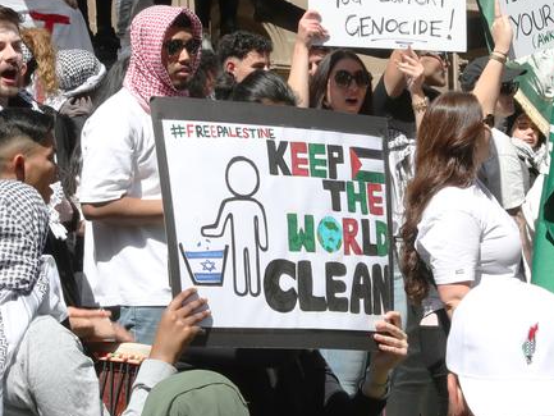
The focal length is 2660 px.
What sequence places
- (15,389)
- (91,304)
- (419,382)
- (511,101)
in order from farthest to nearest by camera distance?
(511,101) > (419,382) > (91,304) > (15,389)

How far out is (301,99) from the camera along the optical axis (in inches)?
442

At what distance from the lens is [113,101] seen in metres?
9.49

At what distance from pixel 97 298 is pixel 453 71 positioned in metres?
17.0

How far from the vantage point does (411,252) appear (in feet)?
33.4

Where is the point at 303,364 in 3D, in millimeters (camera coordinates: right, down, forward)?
(82, 475, 8090)

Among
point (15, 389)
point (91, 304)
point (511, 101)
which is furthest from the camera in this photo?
point (511, 101)

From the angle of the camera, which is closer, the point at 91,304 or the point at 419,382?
the point at 91,304

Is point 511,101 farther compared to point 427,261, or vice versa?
point 511,101

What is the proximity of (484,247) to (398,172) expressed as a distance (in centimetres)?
167

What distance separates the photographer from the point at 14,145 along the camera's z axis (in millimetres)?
8458

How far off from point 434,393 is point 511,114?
165 inches

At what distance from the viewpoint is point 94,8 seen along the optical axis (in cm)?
2332

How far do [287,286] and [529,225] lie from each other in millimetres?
4259

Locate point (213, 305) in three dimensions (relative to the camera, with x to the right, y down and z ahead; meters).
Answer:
(-0.18, 0.27, 7.38)

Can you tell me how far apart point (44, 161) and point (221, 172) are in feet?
3.71

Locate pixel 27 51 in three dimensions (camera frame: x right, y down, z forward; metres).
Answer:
(-1.06, -0.66, 11.31)

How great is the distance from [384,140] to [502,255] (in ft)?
6.00

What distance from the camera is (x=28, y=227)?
712 cm

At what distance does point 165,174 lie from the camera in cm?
742

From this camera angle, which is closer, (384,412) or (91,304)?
(91,304)

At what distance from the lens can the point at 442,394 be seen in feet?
35.8

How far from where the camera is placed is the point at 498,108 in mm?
14605
